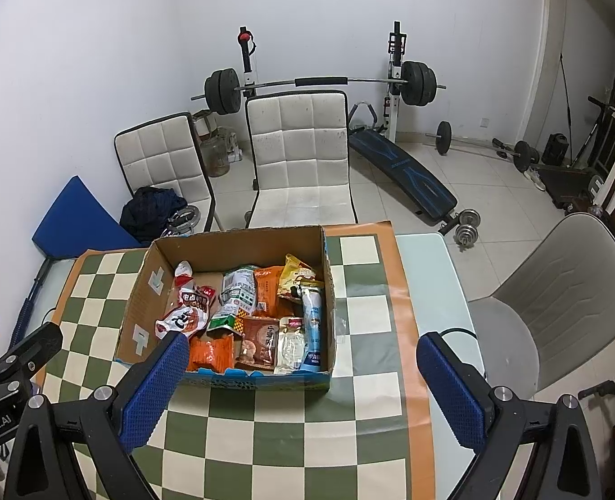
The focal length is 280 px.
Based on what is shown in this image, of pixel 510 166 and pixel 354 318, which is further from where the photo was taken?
pixel 510 166

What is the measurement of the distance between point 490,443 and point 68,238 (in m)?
1.029

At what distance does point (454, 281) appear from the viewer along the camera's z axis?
1.636 ft

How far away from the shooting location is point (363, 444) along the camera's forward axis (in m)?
0.330

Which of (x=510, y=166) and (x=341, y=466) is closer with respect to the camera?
(x=341, y=466)

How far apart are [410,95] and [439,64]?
0.586 m

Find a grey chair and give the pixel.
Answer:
(565, 291)

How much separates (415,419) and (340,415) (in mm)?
118

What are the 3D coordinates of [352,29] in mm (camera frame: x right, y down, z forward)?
(316, -1505, 1447)

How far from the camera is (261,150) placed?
103.8 cm

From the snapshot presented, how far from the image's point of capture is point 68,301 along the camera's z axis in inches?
20.16

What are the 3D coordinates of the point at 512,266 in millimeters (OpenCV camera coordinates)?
(1187, 91, 1293)

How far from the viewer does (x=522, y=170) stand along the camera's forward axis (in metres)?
1.851

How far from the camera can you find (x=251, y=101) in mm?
903

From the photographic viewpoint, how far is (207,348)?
1.287 ft

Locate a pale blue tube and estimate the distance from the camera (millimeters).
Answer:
(314, 322), 410 millimeters

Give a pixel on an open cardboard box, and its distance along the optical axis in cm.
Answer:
(137,304), 40.6 cm

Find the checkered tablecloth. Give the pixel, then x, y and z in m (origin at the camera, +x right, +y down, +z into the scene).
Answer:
[286, 435], at (-0.030, 0.274, 0.346)

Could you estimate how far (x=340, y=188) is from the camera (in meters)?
1.135

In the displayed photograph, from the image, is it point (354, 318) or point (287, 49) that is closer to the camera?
point (354, 318)

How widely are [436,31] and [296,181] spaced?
1.650 metres
